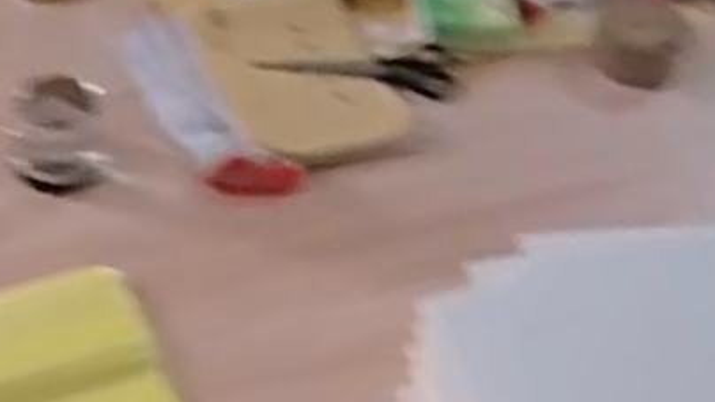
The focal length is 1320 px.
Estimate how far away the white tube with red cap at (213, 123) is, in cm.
94.0
